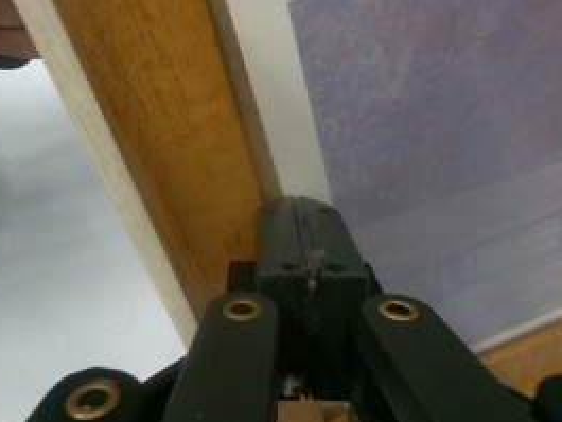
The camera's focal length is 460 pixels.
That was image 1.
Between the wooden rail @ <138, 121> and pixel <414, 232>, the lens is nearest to the wooden rail @ <138, 121>.
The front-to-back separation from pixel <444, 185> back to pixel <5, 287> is 9.7 centimetres.
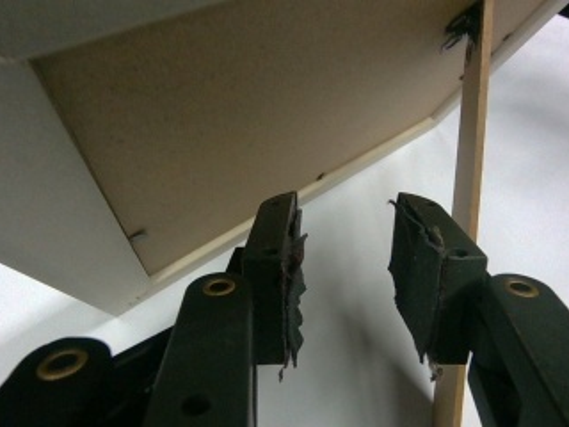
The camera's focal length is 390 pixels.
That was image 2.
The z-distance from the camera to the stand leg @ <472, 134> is 12.6 centimetres.
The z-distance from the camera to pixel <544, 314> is 6.1 centimetres.
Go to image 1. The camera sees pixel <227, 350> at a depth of 6.2 centimetres.
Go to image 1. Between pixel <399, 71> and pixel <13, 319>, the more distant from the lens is pixel <13, 319>.
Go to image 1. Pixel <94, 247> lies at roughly 22.9 centimetres from the camera.
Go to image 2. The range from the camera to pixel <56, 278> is 11.8 centimetres.
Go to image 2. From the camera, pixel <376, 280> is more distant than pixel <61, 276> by 9.5 centimetres.
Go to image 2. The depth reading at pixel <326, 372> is 18.5 centimetres.
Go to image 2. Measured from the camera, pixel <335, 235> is 23.0 centimetres away.
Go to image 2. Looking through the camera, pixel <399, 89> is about 17.6 centimetres away.
